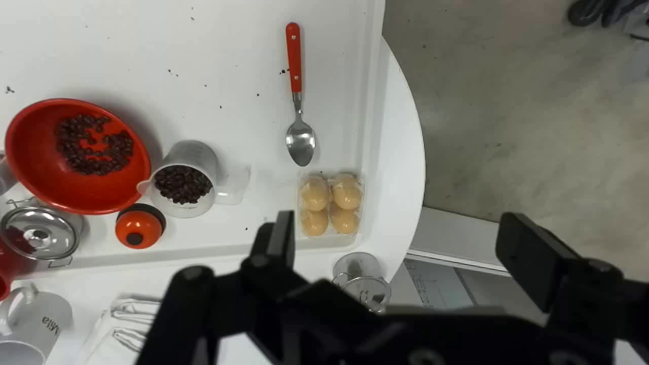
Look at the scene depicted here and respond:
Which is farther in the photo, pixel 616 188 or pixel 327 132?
pixel 616 188

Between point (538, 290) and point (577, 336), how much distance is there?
0.193ft

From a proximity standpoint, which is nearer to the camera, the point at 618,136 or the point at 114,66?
the point at 114,66

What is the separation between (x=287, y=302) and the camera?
9.3 centimetres

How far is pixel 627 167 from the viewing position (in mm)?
1710

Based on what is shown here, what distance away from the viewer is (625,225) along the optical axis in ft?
6.258

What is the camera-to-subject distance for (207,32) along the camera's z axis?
18.05 inches

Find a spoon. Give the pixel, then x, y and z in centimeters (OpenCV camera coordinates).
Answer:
(299, 137), at (-3.5, -6.6, 53.6)

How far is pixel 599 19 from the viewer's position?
1.330 meters

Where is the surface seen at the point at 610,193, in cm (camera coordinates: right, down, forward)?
(136.6, 5.3, 178.0)

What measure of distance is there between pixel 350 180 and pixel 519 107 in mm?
1218

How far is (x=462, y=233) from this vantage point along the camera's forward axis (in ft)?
4.870

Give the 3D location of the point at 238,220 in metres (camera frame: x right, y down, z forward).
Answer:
(-0.138, 0.060, 0.596)

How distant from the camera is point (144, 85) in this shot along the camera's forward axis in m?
0.477

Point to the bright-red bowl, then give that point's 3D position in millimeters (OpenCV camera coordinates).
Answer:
(51,187), at (-354, 6, 483)

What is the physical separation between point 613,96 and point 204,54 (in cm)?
169.3

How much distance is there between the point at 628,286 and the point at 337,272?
0.592m

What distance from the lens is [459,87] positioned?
4.624ft

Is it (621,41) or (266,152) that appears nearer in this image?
(266,152)
